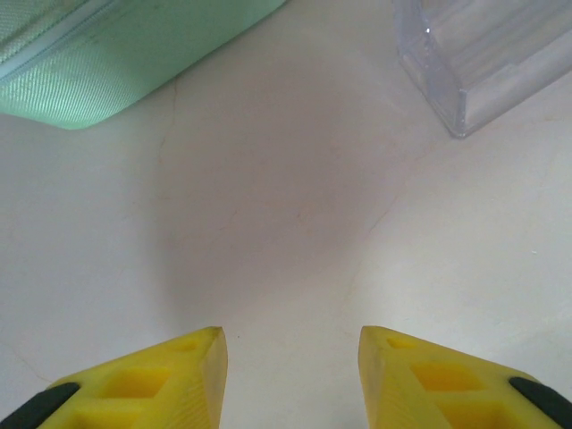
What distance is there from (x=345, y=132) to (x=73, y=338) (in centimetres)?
25.1

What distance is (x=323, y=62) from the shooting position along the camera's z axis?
21.7 centimetres

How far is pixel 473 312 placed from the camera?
20.2 cm

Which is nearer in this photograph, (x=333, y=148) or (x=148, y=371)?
(x=148, y=371)

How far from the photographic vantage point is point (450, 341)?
0.206 m

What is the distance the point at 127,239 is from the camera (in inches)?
9.92

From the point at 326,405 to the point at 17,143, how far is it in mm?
298

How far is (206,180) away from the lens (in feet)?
0.776

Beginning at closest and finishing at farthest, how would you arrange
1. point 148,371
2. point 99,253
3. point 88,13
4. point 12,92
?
point 148,371, point 88,13, point 12,92, point 99,253

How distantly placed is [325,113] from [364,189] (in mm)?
53

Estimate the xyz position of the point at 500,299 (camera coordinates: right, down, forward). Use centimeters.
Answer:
(12.3, 4.9, 19.9)

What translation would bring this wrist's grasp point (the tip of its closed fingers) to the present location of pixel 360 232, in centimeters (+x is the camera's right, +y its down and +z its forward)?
(4.4, -2.3, 12.2)

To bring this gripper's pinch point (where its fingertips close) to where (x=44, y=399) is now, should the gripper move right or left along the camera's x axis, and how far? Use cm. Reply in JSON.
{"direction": "left", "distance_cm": 4.3}

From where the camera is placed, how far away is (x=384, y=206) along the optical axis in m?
0.212

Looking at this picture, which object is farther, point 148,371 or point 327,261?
point 327,261

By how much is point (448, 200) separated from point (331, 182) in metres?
0.069

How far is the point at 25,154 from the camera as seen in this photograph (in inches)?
10.59

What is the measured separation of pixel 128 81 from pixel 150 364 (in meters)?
0.197

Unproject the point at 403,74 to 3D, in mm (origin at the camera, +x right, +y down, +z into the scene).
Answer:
(69, -83, 207)

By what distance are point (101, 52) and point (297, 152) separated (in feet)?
0.397

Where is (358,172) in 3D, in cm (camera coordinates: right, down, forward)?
(4.4, -2.5, 21.4)

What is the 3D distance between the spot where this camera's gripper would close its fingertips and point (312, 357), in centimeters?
14.4

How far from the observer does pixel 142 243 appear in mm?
249

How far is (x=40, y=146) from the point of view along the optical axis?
265 millimetres

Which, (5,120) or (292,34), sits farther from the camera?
(5,120)

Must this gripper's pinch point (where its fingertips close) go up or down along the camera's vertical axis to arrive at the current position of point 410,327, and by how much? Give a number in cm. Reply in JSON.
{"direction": "down", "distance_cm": 3.3}

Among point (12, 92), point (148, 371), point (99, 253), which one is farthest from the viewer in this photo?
point (99, 253)
